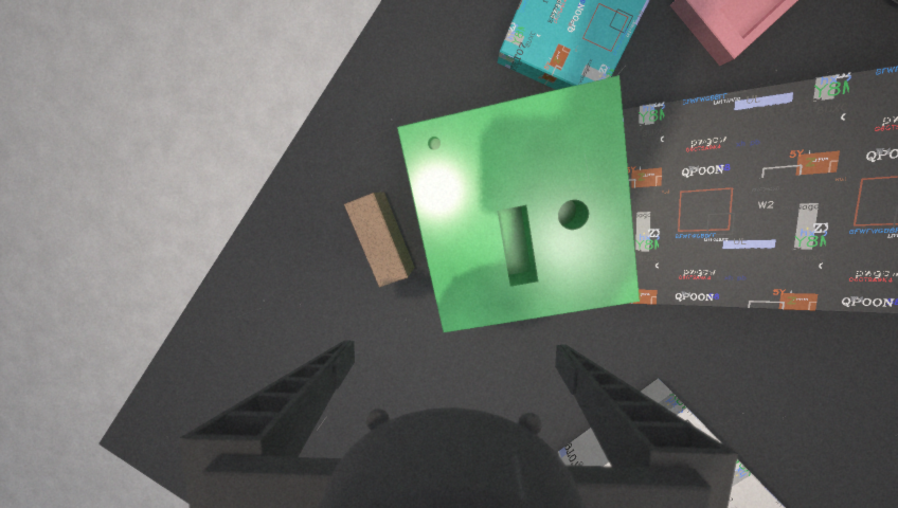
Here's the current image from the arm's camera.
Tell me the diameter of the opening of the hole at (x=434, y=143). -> roughly 0.007 metres
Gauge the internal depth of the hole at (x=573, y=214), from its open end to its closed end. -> roughly 0.022 metres
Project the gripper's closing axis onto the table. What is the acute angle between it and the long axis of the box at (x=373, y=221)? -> roughly 69 degrees
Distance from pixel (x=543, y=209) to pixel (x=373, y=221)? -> roughly 0.113 metres
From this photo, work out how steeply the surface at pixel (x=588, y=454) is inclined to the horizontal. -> roughly 90 degrees
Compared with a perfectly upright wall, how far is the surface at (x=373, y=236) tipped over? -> roughly 90 degrees
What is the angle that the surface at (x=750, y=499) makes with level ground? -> roughly 0 degrees
